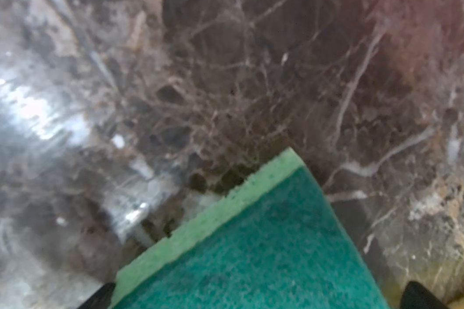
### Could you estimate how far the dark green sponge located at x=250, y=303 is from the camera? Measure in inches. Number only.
4

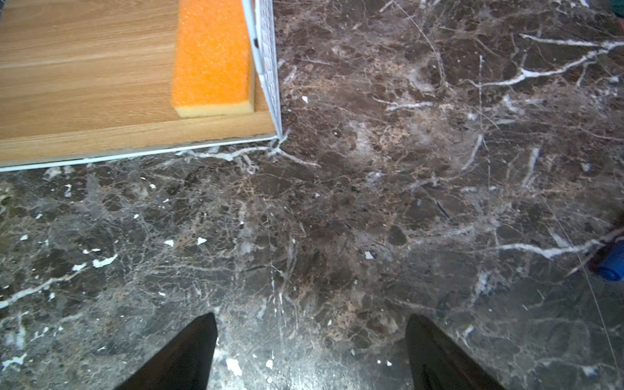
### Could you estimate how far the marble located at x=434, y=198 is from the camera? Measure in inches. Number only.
8

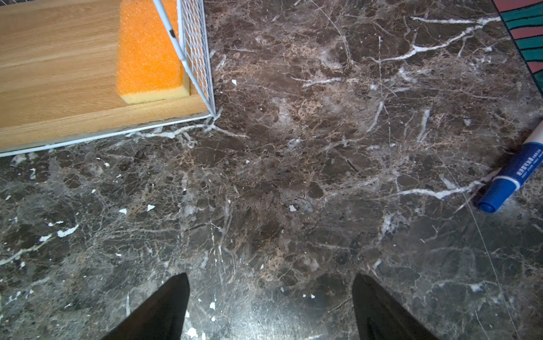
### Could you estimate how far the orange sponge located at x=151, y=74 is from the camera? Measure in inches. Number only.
8

